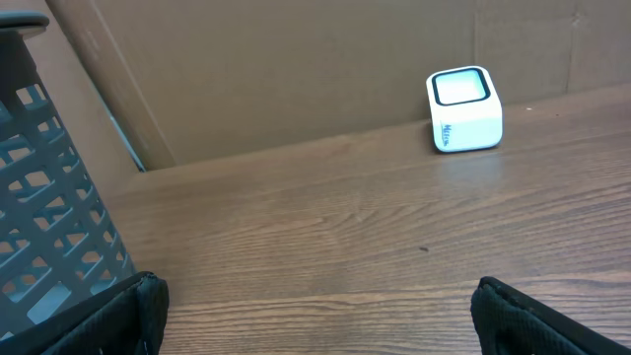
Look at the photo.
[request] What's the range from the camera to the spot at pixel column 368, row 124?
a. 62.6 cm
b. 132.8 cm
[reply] a.
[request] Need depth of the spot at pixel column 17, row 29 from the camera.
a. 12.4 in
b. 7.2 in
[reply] b.
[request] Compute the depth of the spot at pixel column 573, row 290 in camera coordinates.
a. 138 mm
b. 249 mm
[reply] b.
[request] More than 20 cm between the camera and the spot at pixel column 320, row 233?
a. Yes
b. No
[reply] a.
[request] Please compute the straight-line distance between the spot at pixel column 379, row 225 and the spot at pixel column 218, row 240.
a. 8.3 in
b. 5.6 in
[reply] a.
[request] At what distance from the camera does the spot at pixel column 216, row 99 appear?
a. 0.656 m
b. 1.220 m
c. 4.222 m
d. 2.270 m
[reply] a.
